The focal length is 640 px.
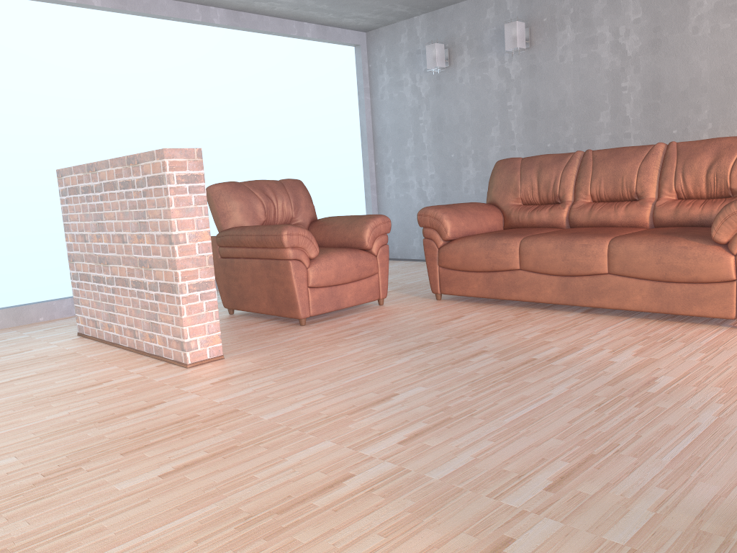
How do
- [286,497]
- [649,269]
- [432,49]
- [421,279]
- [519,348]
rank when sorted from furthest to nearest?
[432,49] → [421,279] → [649,269] → [519,348] → [286,497]

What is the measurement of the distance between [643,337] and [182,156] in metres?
2.38

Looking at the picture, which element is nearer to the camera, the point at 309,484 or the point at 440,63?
the point at 309,484

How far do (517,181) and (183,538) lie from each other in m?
3.71

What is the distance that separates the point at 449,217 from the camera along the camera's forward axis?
4.30m

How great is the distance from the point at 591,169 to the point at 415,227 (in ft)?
8.88

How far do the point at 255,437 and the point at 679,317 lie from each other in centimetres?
246

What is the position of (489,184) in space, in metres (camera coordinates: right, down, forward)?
(0.93, -0.70, 4.89)

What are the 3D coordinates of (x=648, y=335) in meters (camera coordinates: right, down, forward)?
(1.37, 0.29, 3.13)

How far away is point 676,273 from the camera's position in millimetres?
3246

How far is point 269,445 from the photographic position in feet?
6.83

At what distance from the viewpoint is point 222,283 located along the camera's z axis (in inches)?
172

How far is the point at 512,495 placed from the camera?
5.39 feet

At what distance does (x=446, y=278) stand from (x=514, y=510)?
9.32 ft

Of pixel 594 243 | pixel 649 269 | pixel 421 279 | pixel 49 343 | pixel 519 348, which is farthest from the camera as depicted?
pixel 421 279

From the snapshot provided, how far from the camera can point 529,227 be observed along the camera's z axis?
4.51m

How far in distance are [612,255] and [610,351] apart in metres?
0.79

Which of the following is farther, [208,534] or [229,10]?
[229,10]

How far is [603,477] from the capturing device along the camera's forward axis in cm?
170

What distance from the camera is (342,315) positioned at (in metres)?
4.15

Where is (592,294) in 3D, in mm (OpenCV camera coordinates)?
(1266, 100, 3605)

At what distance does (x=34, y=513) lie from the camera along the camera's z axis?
1.73 meters

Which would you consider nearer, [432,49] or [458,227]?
[458,227]
